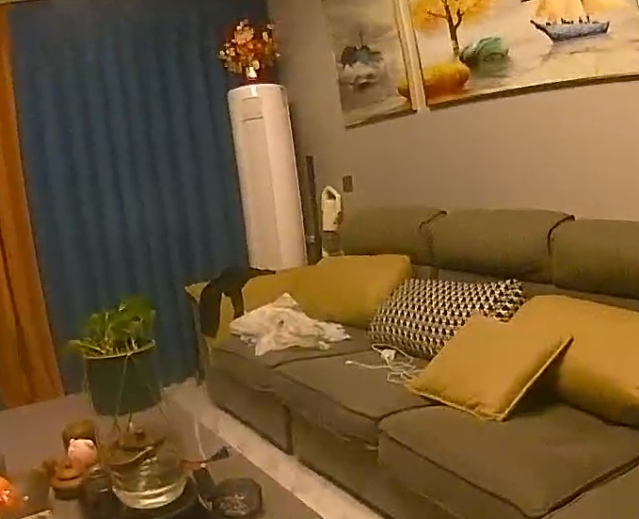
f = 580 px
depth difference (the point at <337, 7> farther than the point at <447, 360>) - 1.39 m.
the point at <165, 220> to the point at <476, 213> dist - 1.83 m.
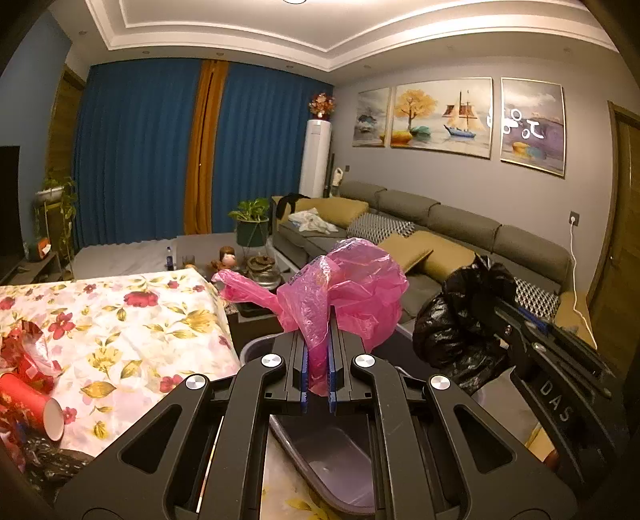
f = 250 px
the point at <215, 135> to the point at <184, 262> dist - 2.15 m.
